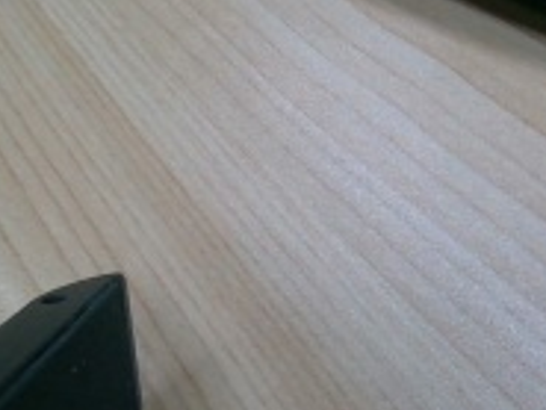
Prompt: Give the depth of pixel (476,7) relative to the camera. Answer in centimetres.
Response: 13.8 centimetres

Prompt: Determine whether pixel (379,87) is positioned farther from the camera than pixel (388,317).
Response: yes

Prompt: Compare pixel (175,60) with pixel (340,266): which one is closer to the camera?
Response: pixel (340,266)

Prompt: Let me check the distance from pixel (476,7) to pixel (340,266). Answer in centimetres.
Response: 6.9 centimetres

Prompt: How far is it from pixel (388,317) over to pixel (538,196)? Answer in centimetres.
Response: 3.7 centimetres

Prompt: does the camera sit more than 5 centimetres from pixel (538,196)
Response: yes

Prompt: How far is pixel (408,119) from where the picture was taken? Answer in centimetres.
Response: 12.5 centimetres

